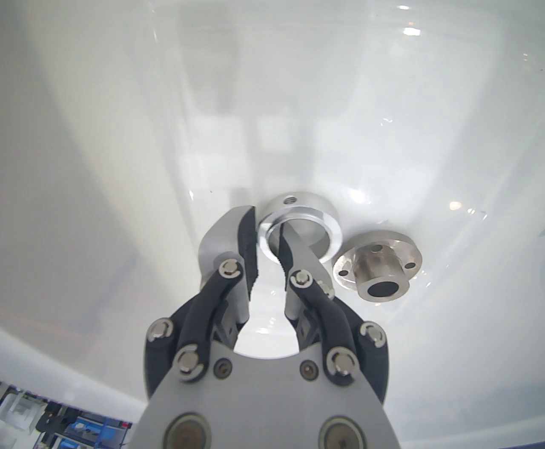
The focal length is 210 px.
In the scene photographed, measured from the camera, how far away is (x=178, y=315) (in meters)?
0.078

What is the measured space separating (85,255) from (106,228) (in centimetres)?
2.2

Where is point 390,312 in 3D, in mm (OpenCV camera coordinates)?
(117, 80, 185)

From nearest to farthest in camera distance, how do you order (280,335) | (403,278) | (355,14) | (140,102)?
(355,14)
(140,102)
(403,278)
(280,335)

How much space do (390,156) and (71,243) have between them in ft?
0.575

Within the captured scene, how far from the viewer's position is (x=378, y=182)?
106 millimetres

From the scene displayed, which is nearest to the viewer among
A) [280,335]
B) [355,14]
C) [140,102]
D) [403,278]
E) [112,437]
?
[355,14]

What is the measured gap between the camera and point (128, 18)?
0.235 ft

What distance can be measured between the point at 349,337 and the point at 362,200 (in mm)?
75

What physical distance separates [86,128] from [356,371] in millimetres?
160

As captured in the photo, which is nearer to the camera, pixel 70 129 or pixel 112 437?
pixel 70 129

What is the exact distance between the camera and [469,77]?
0.072 m

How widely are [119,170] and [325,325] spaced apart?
0.444 feet

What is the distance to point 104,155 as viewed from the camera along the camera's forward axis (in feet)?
0.365

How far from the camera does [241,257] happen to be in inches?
3.82

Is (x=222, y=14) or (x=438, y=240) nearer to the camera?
(x=222, y=14)

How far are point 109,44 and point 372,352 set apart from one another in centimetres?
15.6

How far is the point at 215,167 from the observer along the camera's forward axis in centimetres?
11.0

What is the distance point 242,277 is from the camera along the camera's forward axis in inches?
3.38

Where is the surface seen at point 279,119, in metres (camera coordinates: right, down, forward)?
(0.006, -0.049, 0.092)

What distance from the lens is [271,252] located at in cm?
13.3

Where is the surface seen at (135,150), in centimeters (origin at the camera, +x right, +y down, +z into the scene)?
(-7.1, -4.2, 10.8)
